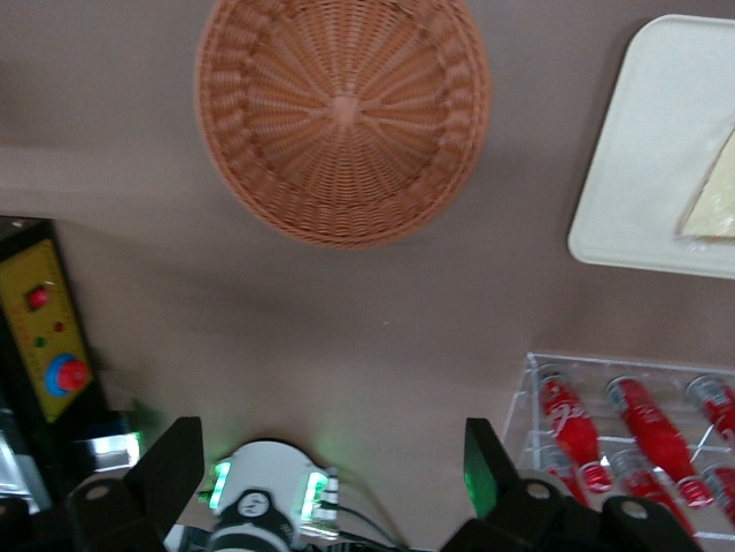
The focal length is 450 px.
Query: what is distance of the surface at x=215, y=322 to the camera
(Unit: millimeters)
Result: 635 mm
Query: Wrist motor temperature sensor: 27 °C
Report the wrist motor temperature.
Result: The wrist motor temperature is 27 °C.
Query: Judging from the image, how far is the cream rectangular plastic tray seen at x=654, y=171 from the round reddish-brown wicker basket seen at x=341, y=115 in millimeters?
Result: 358 mm
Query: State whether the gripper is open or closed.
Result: It is open.
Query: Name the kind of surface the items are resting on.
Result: A plain greyish-brown surface
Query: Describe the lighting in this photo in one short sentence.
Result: The lighting is rather dim, with soft shadows and a few glowing green lights near the bottom.
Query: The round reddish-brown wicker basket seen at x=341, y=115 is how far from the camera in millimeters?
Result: 488 mm
